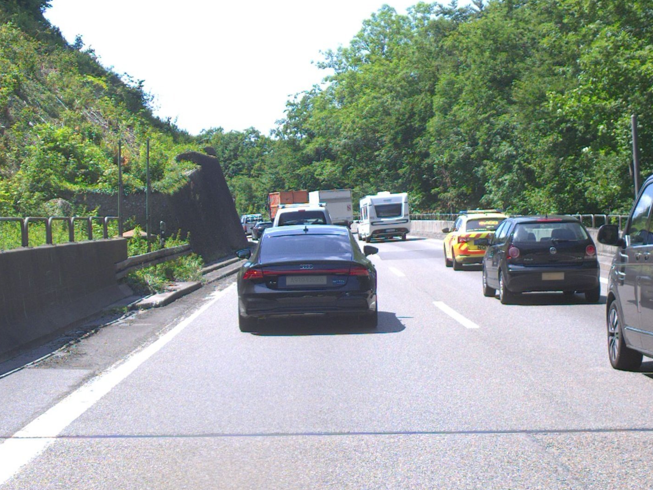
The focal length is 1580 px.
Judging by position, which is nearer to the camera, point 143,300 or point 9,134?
point 143,300

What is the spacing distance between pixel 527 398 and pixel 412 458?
10.9 feet

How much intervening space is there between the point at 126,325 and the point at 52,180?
2240cm

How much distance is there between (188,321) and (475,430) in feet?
43.9

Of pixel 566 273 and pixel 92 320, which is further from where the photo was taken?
pixel 566 273

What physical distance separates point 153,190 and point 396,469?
3736 cm

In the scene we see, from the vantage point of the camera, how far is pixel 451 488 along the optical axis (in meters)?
9.05

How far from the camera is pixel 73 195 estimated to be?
45186mm

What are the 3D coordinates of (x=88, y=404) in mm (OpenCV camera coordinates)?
(-2004, 1332, 13322)

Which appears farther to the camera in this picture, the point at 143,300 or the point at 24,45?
the point at 24,45

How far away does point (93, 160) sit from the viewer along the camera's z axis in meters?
48.4

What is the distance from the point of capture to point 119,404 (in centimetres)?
1325

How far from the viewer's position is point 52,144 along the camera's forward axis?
47.9 meters

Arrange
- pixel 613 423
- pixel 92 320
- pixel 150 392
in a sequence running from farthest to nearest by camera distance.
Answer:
1. pixel 92 320
2. pixel 150 392
3. pixel 613 423

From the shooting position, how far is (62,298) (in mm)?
21632

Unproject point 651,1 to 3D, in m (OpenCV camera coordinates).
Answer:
(10.52, -7.83, 51.33)

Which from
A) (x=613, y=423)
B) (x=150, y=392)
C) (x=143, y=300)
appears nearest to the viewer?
(x=613, y=423)

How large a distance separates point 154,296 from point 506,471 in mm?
20451

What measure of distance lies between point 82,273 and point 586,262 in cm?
799

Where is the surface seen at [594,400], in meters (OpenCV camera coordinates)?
(2.21, 1.27, 13.10)

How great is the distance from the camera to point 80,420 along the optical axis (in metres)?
12.1

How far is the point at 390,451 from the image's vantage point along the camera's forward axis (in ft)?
34.2

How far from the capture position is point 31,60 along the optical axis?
208 ft
